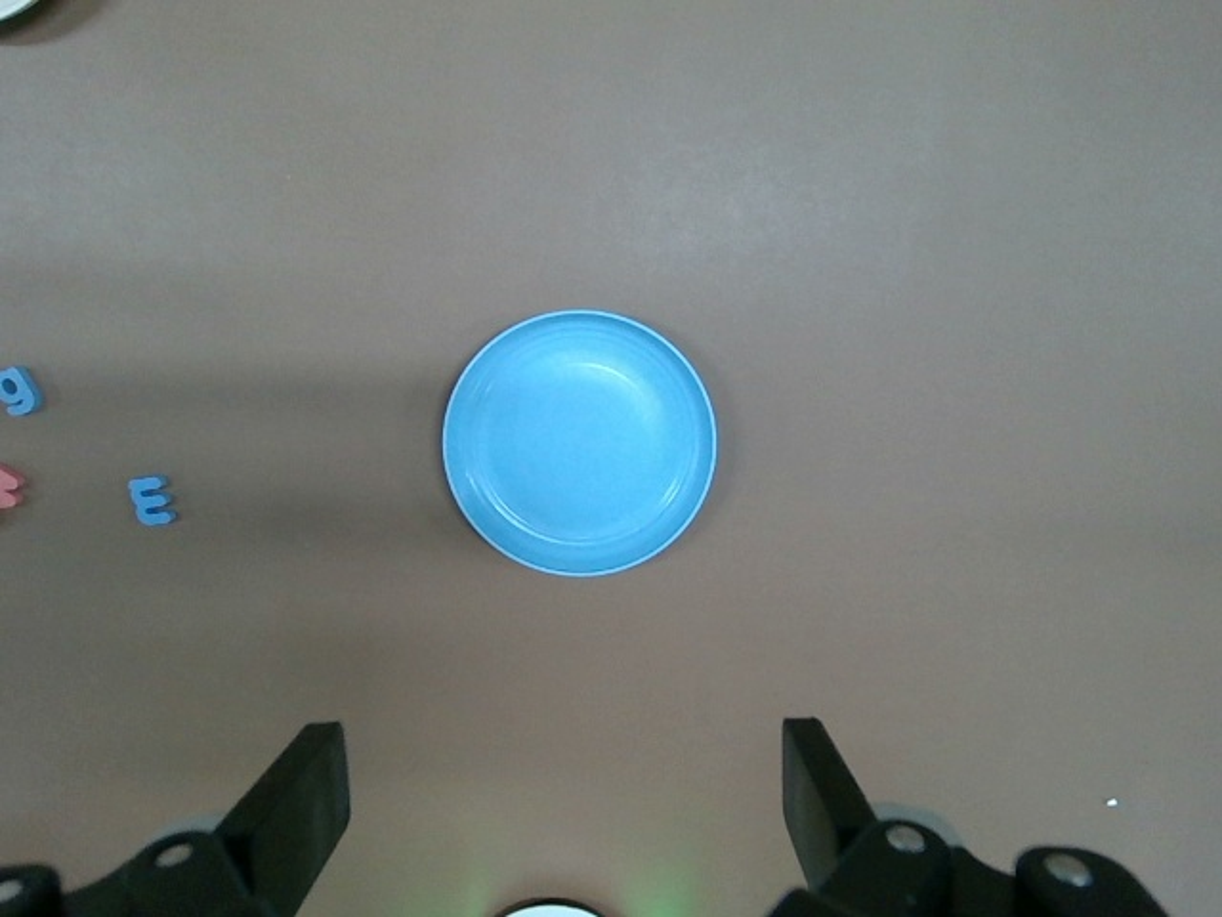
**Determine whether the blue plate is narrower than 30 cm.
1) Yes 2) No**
1) Yes

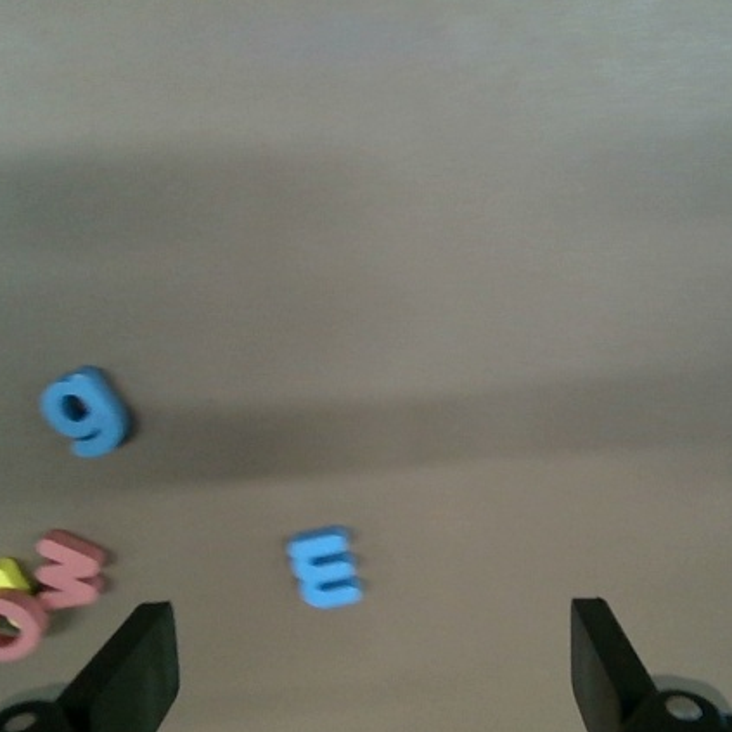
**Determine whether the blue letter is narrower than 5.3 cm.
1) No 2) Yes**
2) Yes

